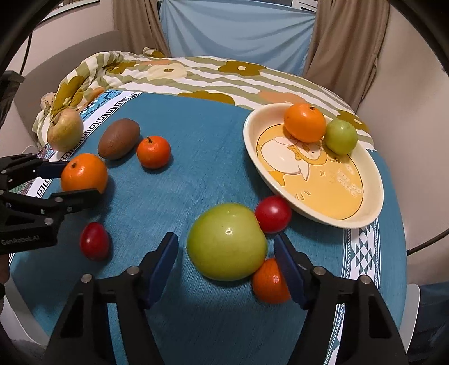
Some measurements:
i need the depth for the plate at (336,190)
17.8cm
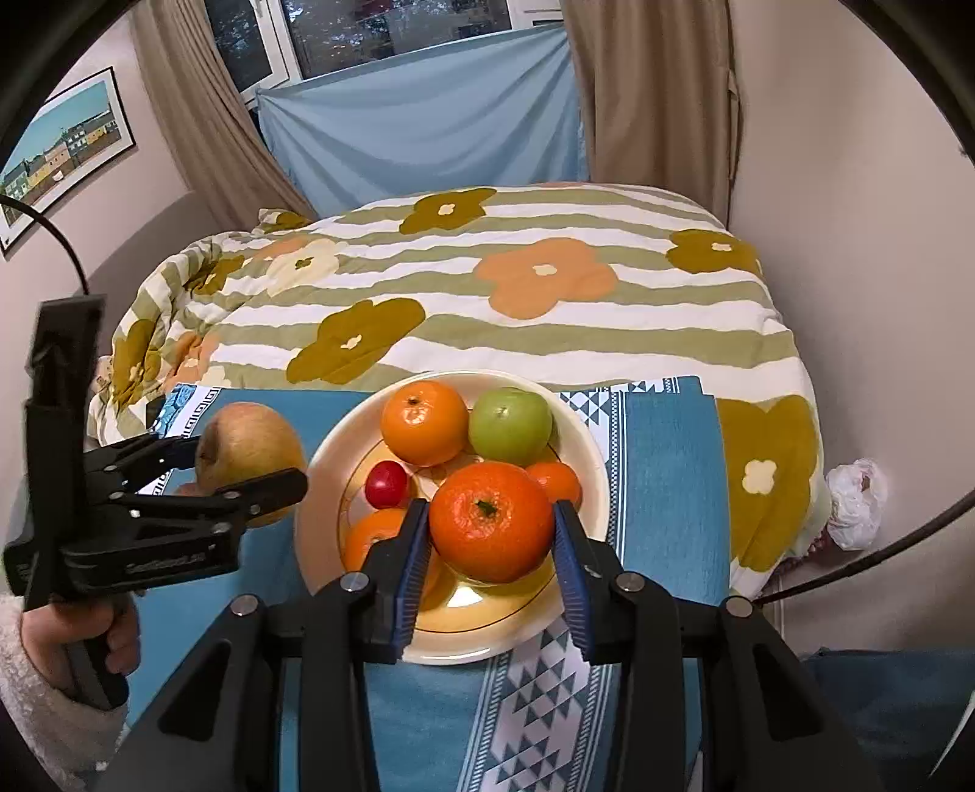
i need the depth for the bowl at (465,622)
19.2cm
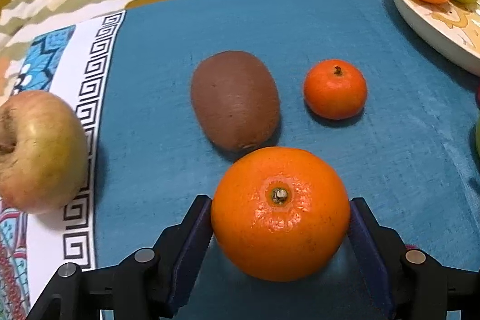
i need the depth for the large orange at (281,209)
9.4cm
